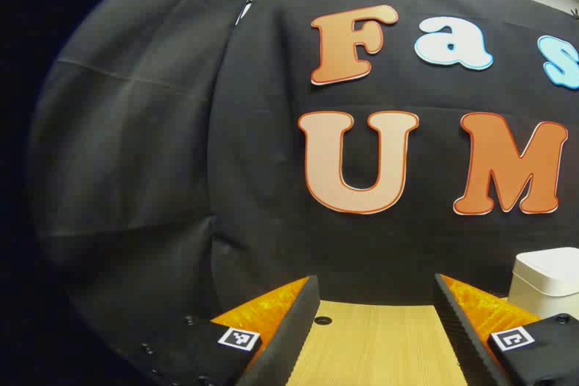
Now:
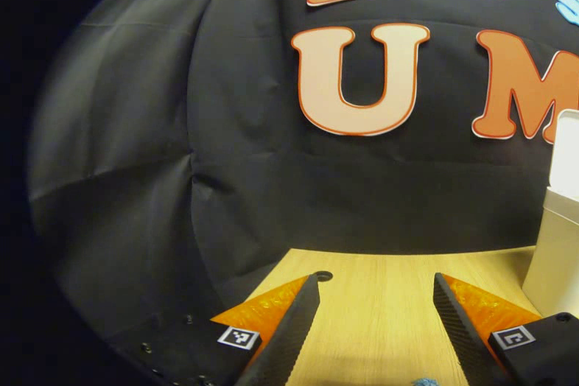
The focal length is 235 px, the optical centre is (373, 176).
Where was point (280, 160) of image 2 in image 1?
[289, 225]
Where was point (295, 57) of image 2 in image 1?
[302, 138]
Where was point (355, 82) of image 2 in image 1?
[353, 166]
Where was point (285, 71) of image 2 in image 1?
[293, 147]
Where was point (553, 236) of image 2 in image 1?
[517, 297]
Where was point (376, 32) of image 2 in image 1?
[371, 119]
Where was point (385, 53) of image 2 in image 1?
[379, 141]
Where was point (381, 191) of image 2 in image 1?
[376, 256]
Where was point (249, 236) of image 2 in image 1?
[260, 286]
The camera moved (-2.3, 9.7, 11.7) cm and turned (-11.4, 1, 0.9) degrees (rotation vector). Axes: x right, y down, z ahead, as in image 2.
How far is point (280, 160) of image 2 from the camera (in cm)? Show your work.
In image 1: (289, 225)
Lens distortion: too large to triangulate
Depth ≈ 66.3 cm
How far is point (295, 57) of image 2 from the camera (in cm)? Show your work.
In image 1: (302, 138)
Lens distortion: too large to triangulate
Depth ≈ 58.9 cm
